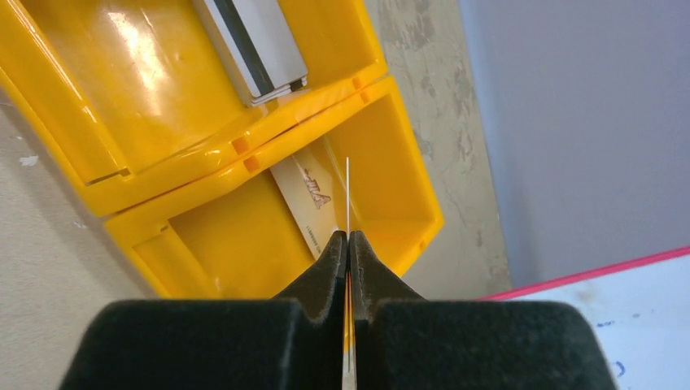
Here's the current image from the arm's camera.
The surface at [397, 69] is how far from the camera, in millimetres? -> Maybe 363mm.
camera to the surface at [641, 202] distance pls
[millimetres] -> Roughly 422mm.
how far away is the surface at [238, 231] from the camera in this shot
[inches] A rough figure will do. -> About 9in.
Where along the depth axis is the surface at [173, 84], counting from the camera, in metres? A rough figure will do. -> About 0.21m from the camera.
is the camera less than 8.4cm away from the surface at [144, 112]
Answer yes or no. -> No.
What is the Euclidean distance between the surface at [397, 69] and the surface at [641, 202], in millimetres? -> Around 338mm, point to point.
